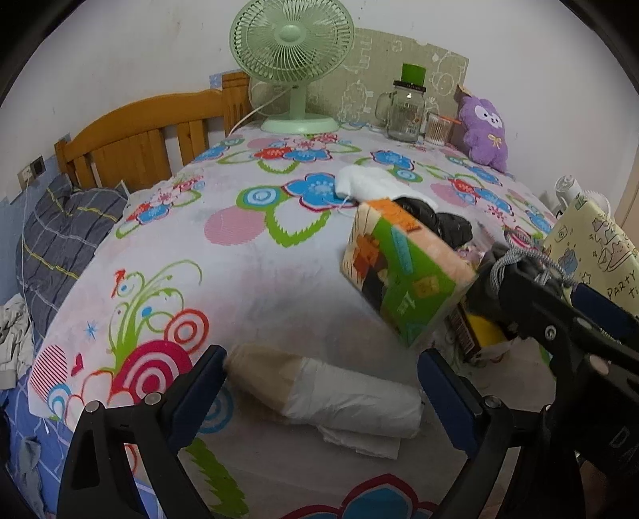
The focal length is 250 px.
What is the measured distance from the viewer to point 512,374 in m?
0.118

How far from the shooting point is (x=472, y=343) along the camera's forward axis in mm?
118

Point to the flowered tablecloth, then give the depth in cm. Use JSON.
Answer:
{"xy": [248, 256], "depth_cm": 17.8}

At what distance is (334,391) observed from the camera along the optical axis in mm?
99

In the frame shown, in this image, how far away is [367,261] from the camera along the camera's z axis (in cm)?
14.2

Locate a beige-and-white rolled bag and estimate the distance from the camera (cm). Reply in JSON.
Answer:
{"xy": [320, 385], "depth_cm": 10.1}

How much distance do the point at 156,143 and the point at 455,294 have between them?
85.8 cm

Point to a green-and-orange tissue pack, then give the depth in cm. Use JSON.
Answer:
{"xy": [403, 272], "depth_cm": 11.9}

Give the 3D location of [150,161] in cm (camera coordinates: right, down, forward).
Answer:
(-56.8, -38.9, 59.6)

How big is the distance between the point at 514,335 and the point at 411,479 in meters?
0.101

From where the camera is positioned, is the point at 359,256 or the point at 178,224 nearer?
the point at 359,256

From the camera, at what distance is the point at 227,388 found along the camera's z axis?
4.31 inches

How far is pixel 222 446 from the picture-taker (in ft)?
0.289

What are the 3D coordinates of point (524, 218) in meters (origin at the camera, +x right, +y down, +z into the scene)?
(0.323, -0.097, 0.284)

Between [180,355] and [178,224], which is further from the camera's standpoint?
[178,224]

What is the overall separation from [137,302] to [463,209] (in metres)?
0.349

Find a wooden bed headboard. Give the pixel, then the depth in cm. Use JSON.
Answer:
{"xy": [140, 136], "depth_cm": 52.4}

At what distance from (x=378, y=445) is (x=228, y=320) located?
107 millimetres

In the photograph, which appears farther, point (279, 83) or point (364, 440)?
point (279, 83)

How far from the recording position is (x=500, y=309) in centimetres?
10.5

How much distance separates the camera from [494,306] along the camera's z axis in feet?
0.354
